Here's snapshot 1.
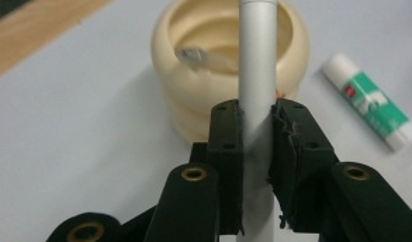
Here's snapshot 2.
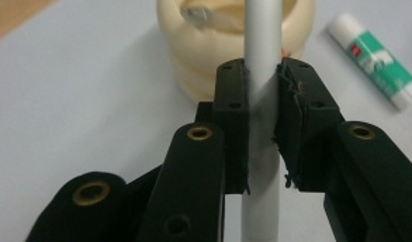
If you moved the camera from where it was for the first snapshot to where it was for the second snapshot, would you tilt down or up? down
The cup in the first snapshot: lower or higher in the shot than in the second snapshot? lower
